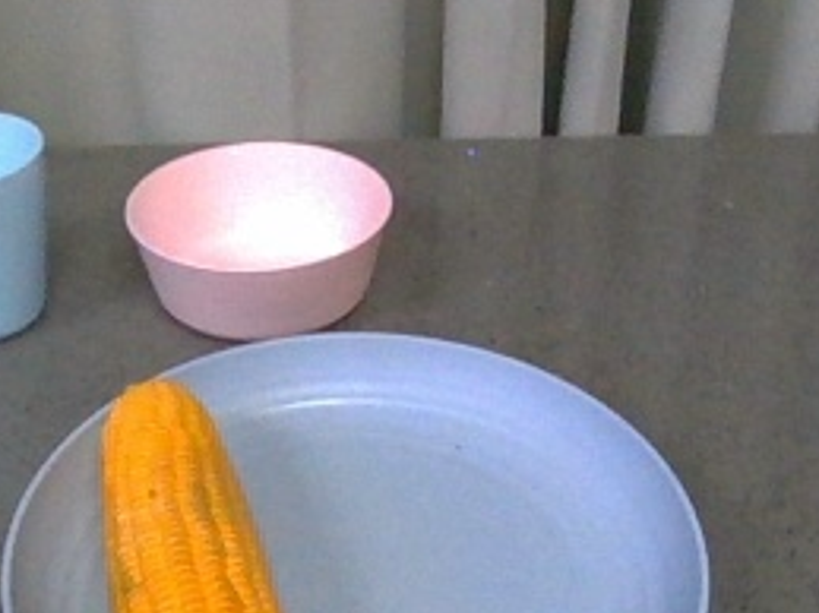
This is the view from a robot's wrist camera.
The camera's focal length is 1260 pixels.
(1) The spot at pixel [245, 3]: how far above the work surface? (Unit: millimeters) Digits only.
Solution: 82
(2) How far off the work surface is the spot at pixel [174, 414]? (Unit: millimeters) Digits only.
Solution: 45
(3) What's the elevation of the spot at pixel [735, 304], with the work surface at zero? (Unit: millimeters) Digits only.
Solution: 0
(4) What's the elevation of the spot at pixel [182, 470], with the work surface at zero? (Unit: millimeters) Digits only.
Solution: 46
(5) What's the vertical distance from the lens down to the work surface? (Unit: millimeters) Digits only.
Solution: 300
